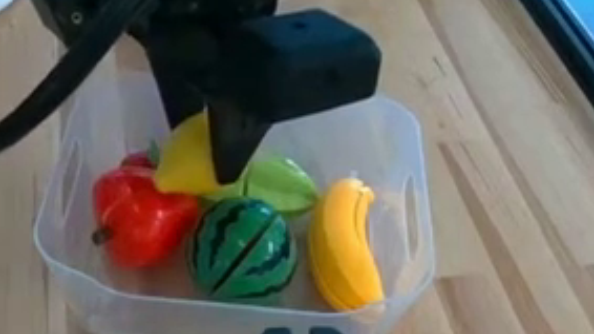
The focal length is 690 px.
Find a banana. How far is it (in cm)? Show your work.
Position in the image: (345, 272)
Endpoints: (310, 248), (368, 242)
Size in pixels = sqrt((368 - 310)^2 + (248 - 242)^2) = 58 px
True size: about 3.4 cm
Distance from the camera = focal length * true size / size in pixels = 690 * 3.4 / 58 = 40.4 cm
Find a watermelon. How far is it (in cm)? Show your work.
Position in the image: (242, 246)
Endpoints: (189, 251), (297, 251)
Size in pixels = 297 - 189 = 108 px
True size: about 6.1 cm
Distance from the camera = focal length * true size / size in pixels = 690 * 6.1 / 108 = 39.0 cm
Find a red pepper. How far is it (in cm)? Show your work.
Position in the image: (143, 217)
Endpoints: (92, 190), (177, 244)
Size in pixels = sqrt((177 - 92)^2 + (244 - 190)^2) = 101 px
True size: about 5.7 cm
Distance from the camera = focal length * true size / size in pixels = 690 * 5.7 / 101 = 38.9 cm
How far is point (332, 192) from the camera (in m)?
0.417
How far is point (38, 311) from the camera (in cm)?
39.6
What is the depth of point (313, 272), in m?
0.403
